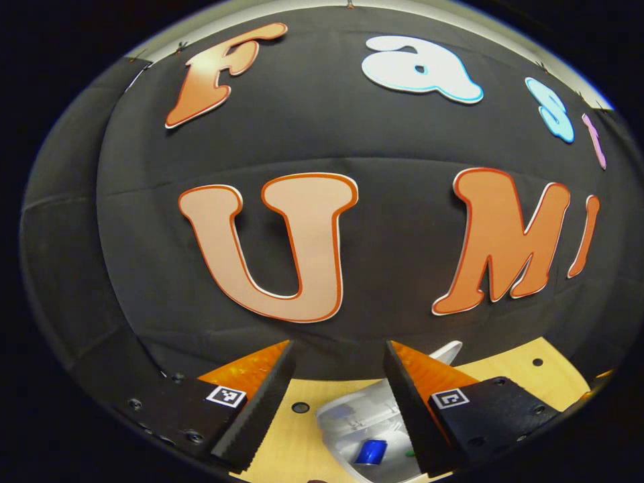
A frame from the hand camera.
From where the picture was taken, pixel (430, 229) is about 30.8 cm away.
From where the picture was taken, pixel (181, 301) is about 39.2 cm away.
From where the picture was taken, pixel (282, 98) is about 27.0 cm away.
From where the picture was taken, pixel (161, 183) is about 32.9 cm away.
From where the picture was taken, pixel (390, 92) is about 24.9 cm away.
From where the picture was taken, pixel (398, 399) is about 8.0 cm away.
